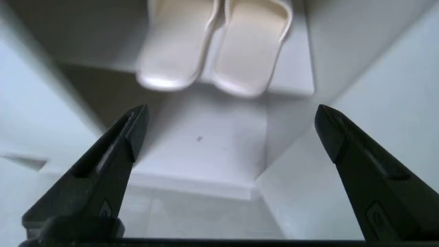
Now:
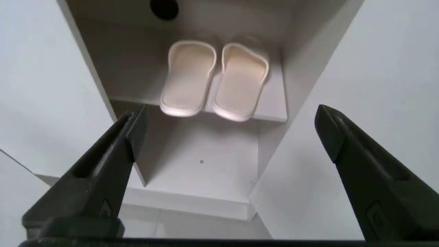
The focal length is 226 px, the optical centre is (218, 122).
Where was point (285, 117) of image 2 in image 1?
[310, 89]
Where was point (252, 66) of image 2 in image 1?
[268, 15]
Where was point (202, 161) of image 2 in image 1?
[199, 138]
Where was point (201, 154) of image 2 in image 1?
[198, 130]
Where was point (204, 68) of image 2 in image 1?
[200, 19]
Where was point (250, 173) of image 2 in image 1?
[256, 153]
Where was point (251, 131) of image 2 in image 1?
[259, 102]
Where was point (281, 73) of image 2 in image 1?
[305, 26]
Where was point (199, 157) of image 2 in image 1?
[196, 134]
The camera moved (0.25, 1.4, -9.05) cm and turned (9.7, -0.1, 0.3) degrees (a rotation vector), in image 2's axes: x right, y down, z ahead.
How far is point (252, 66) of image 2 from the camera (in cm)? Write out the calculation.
Match in image 1: (268, 15)
Lens distortion: small
Without the rotation = (268, 15) rotated by (-9.7, 0.1, -0.3) degrees = (265, 58)
Parallax in x = 265 - 252 = 13 px
Pixels from centre = 265 - 218 = 47 px
Depth = (focal length * move right - pixels from centre * move ahead) / parallax = (226 * 0.25 - 47 * (-9.05)) / 13 = (56.5 - (-425.35)) / 13 = 481.85 / 13 = 37.1 cm
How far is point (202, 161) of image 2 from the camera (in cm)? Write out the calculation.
Match in image 1: (199, 138)
Lens distortion: small
Without the rotation = (199, 138) rotated by (-9.7, 0.1, -0.3) degrees = (199, 177)
Parallax in y = 177 - 161 = 16 px
Pixels from centre = 177 - 122 = 55 px
Depth = (focal length * move down - pixels from centre * move ahead) / parallax = (226 * 1.4 - 55 * (-9.05)) / 16 = (316.4 - (-497.75)) / 16 = 814.15 / 16 = 50.9 cm
